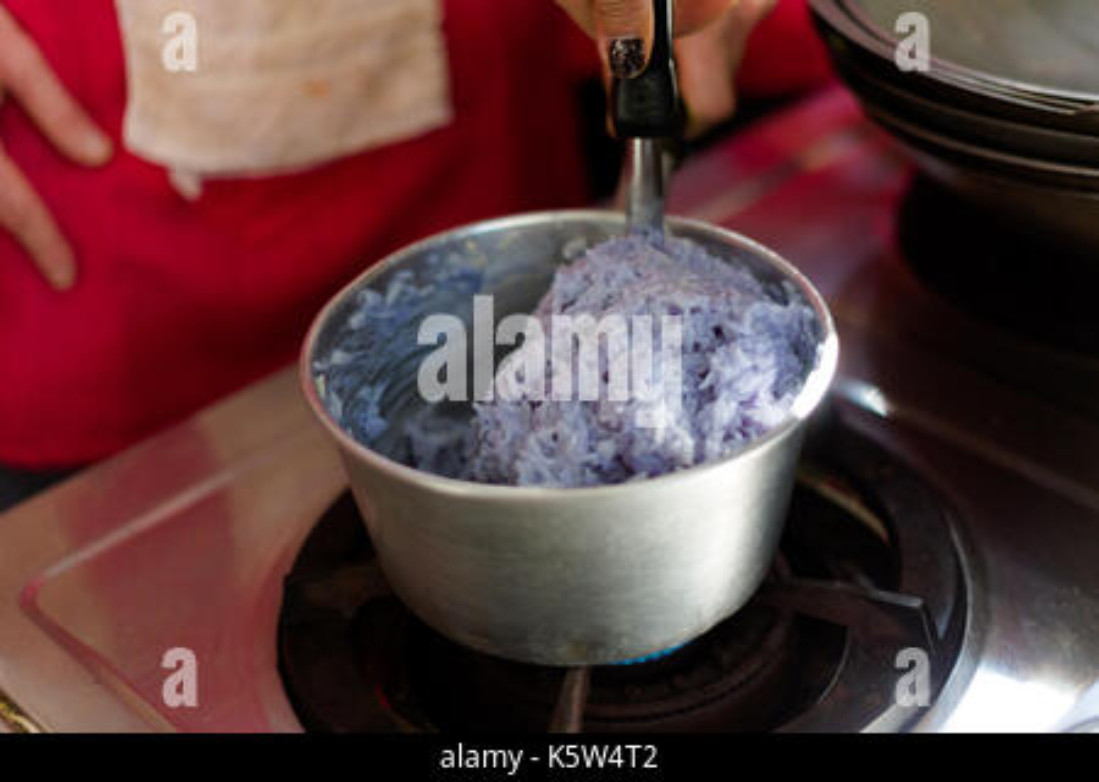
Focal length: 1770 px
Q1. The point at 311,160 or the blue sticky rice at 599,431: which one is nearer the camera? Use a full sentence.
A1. The point at 311,160 and the blue sticky rice at 599,431 differ in depth, and the closer of them is the blue sticky rice at 599,431.

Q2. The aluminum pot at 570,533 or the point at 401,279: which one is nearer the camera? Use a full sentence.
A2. The aluminum pot at 570,533 and the point at 401,279 differ in depth, and the closer of them is the aluminum pot at 570,533.

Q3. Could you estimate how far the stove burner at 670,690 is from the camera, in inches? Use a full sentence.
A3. The distance from the camera to the stove burner at 670,690 is 24.3 in.

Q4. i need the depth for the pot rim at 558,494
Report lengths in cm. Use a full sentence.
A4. The z-distance from the camera to the pot rim at 558,494 is 53.8 cm.

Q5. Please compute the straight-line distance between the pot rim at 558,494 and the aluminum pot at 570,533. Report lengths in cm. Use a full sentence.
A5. The estimated distance from the aluminum pot at 570,533 to the pot rim at 558,494 is 1.7 cm.

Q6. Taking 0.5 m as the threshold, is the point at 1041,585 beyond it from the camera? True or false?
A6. true

